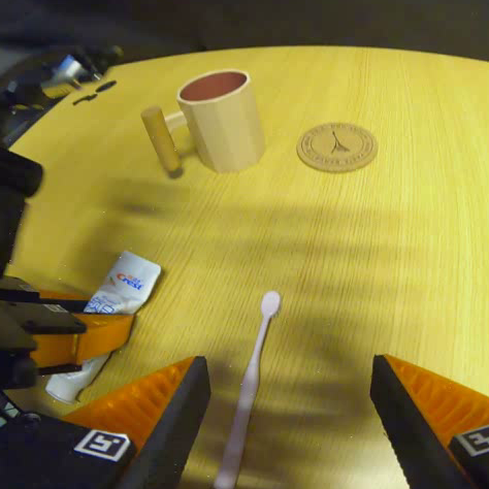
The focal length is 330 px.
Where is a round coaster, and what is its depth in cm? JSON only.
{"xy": [338, 147], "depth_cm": 36.3}
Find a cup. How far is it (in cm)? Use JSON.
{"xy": [219, 124], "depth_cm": 31.0}
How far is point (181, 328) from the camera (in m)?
0.252
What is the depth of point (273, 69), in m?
0.529
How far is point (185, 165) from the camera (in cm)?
39.4
